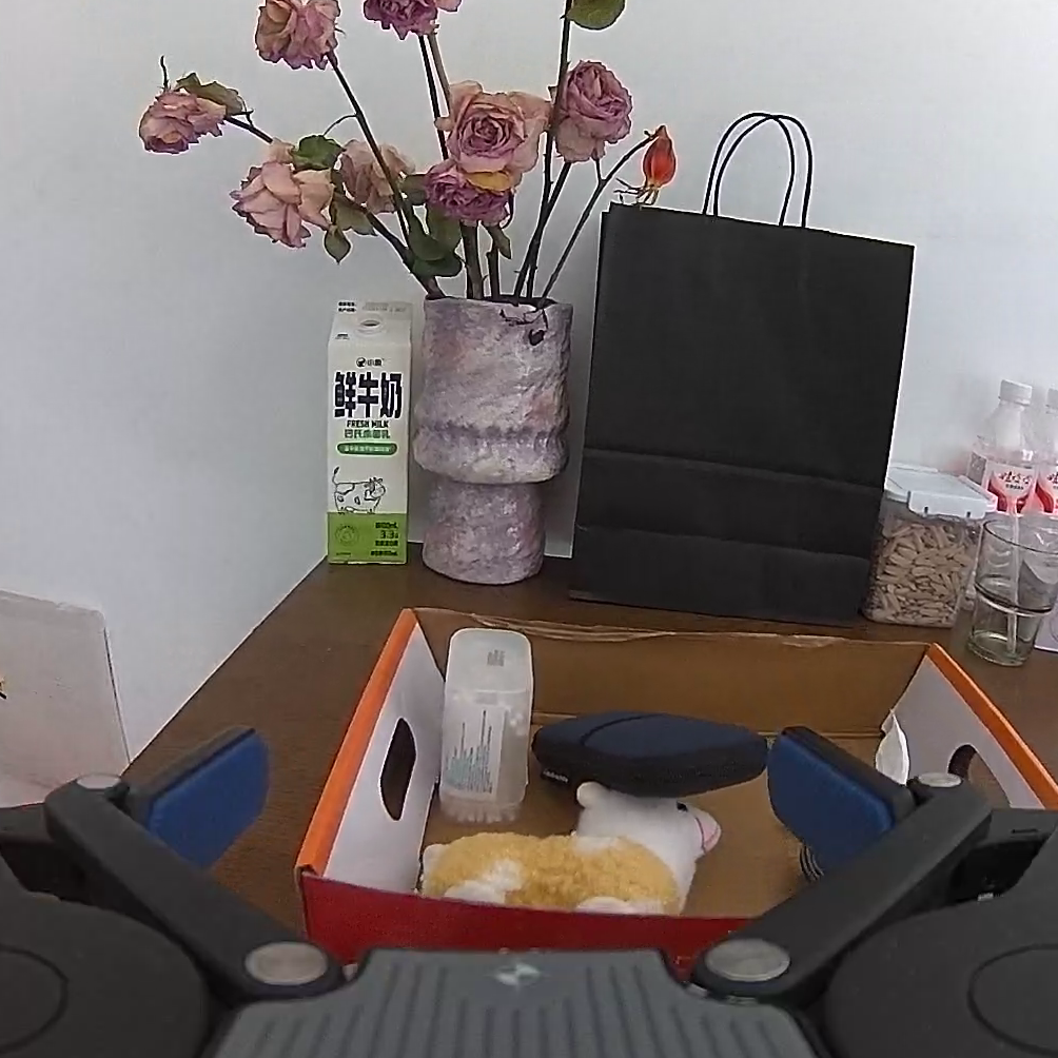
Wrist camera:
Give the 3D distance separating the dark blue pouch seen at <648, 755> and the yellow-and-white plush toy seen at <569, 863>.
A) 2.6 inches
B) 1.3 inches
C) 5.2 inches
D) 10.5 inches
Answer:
A
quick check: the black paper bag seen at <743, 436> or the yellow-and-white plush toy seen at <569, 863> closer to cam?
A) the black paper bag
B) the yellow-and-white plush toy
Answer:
B
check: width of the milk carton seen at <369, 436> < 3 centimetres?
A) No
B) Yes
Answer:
A
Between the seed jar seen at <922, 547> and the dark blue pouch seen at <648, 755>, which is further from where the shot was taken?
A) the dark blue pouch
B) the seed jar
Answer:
B
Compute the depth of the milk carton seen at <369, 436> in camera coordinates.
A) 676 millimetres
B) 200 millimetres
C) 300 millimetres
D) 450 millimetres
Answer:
A
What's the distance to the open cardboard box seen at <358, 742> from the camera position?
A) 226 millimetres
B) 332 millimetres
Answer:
B
